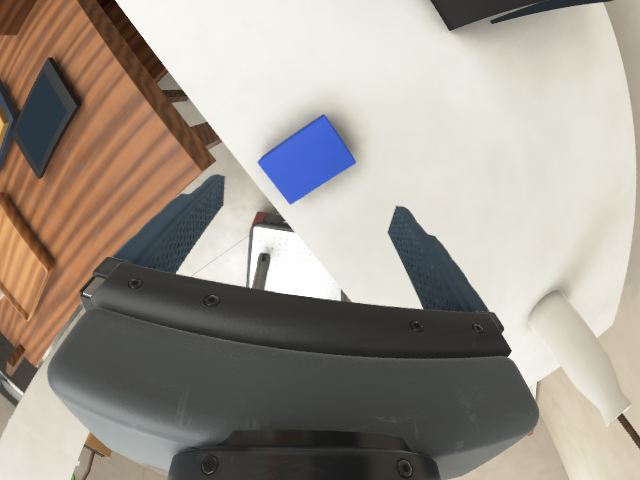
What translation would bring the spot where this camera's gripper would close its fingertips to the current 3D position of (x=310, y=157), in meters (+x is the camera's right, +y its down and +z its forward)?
(-0.003, -0.072, 0.119)

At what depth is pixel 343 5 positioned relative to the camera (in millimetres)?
261

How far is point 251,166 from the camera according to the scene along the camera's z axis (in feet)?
1.192

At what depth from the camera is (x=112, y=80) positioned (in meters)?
0.385

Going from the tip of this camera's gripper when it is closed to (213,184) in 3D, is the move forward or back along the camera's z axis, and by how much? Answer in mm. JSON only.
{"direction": "back", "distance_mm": 33}

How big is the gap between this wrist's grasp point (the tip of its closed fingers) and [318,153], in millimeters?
140

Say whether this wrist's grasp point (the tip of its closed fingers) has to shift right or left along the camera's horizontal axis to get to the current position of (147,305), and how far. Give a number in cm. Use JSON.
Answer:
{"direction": "left", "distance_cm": 3.7}

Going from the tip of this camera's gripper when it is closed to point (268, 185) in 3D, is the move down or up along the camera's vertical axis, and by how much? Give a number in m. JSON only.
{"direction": "up", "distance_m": 0.048}

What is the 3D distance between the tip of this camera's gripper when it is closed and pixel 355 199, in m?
0.195

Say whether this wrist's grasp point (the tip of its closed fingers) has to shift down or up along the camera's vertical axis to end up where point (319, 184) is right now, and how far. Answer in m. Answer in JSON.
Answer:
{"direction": "up", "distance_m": 0.042}

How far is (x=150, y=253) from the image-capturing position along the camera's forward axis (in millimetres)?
98

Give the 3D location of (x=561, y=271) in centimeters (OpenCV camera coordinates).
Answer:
(55.4, 7.2, 47.4)

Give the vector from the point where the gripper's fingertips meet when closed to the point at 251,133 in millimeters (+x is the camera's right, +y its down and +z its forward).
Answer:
(-82, -112, 135)

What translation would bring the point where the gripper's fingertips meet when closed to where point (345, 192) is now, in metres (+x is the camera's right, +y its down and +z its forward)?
(0.043, -0.039, 0.178)

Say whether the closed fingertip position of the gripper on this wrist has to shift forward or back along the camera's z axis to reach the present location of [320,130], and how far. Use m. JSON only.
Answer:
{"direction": "forward", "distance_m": 0.104}

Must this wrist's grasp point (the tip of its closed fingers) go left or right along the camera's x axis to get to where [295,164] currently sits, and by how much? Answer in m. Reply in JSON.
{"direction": "left", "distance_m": 0.022}

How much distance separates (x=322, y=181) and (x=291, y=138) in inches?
2.57

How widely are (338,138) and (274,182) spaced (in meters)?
0.095

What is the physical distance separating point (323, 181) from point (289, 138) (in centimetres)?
6.7

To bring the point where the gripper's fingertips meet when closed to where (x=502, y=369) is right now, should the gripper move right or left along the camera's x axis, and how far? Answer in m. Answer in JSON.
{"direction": "right", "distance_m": 0.061}
